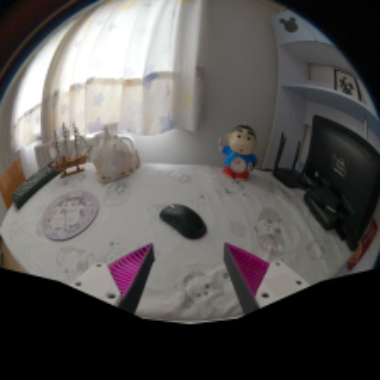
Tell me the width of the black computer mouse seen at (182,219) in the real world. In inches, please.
2.4

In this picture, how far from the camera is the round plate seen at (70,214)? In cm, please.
31.4

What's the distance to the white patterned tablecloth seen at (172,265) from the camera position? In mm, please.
262

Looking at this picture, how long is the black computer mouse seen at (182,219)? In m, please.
0.113

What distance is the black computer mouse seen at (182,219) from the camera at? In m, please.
0.339

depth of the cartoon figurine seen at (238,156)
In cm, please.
54.3

